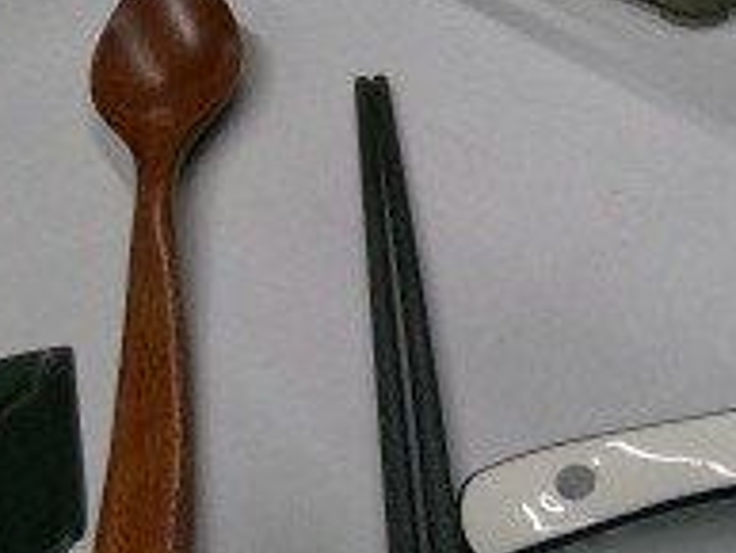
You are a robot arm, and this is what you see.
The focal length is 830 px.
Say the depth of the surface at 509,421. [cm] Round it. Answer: 15 centimetres.
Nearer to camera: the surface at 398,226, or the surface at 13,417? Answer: The surface at 13,417.
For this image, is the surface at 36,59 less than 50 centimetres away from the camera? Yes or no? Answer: Yes.
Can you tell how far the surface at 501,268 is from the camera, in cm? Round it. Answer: 17 centimetres.
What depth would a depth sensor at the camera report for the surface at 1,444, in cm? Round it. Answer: 7 centimetres.
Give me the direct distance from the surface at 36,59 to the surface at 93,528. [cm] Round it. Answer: 17 centimetres.
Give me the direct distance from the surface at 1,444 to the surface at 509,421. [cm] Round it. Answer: 10 centimetres.
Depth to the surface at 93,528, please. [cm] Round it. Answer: 15 centimetres.
